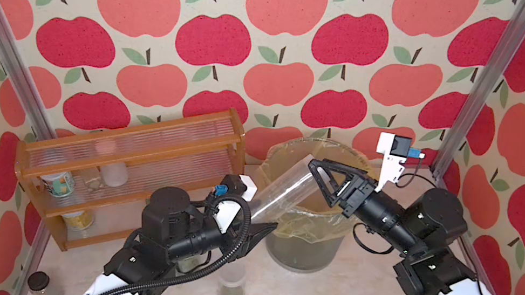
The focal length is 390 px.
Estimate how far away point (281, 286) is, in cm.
97.3
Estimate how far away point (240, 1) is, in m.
0.903
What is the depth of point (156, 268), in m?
0.557
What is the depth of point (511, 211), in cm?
95.4
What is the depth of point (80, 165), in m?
0.841
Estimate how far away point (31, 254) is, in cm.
108.4
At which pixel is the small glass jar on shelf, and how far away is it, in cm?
(95, 187), 96.5 cm
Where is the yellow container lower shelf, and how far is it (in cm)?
(77, 221), 103.8 cm
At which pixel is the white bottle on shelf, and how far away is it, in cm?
(115, 175), 96.9 cm
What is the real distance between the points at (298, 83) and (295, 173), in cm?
49.2
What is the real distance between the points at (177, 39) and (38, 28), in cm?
32.5
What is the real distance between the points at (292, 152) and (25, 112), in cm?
73.1
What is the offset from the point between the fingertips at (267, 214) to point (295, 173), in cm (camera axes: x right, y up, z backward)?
4.2, 7.0, 3.9
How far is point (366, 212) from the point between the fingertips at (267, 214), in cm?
16.5
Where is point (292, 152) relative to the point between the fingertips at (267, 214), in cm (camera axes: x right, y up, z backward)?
7.9, 13.9, -22.6
